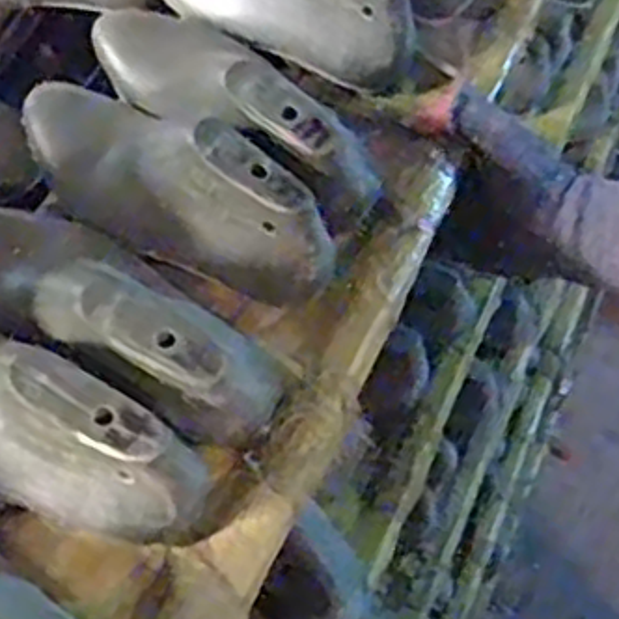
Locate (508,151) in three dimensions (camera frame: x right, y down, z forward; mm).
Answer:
(118, -93, 610)

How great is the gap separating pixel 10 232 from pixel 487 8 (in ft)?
1.08

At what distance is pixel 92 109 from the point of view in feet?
2.13

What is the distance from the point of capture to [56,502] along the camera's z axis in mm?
511

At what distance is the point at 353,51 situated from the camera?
0.65 m

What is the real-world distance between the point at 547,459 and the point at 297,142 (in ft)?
3.43

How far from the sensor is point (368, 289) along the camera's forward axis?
0.57 m

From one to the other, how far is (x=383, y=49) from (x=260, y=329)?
196 millimetres

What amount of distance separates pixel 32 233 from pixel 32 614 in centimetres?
22.1

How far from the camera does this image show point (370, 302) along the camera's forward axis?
1.872 feet

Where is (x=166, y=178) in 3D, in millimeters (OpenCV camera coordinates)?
(-75, -70, 567)

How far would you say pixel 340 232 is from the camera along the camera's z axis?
566 millimetres

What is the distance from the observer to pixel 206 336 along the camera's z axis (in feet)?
1.66

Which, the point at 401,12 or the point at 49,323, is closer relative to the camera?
the point at 49,323

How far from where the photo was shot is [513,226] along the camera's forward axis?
642 mm

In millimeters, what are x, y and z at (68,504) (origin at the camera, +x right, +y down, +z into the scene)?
(-112, 91, 509)

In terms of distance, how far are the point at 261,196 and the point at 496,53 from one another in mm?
224

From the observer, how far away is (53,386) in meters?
0.48

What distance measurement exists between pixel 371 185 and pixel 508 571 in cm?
97.8
